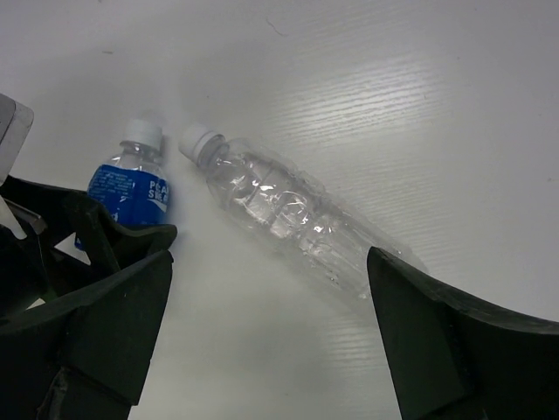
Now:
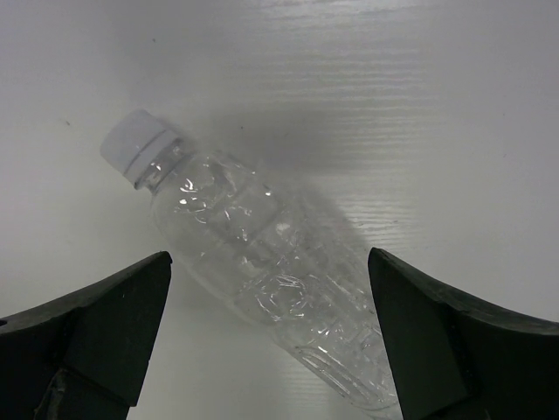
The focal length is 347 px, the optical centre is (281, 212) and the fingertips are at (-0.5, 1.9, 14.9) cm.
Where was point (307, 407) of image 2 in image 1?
[354, 376]
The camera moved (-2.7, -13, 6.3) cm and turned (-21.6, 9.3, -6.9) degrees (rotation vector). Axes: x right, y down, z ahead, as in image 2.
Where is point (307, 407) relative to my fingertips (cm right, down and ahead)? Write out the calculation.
In image 1: (354, 376)
Lens distortion: small
Without the rotation = (354, 376) rotated by (21.6, -9.3, 6.9) degrees = (282, 236)
Parallax in y = 236 - 407 = -171 px
Pixels from centre = 236 - 212 = 24 px
Depth = (focal length * move down - pixels from centre * move ahead) / parallax = (347 * (-13) - 24 * 6.3) / (-171) = (-4511 - 151.2) / (-171) = -4662.2 / (-171) = 27.3 cm
Right of the camera: about 2.1 cm
Down from the camera: about 15.5 cm
Offset = (right, down, depth) - fingertips = (2.1, 15.5, 27.3) - (-0.5, 1.9, 14.9) = (2.6, 13.6, 12.4) cm
Would the fingertips close on that exact spot? no
